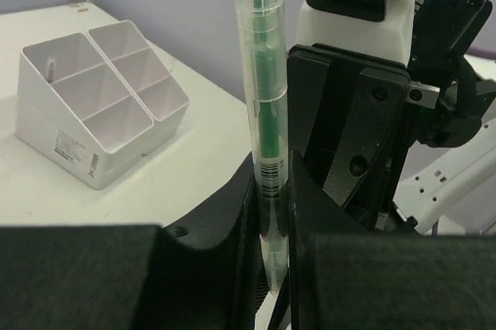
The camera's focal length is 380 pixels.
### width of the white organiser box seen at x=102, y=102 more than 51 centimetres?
nope

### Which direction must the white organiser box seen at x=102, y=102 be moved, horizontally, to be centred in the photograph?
right

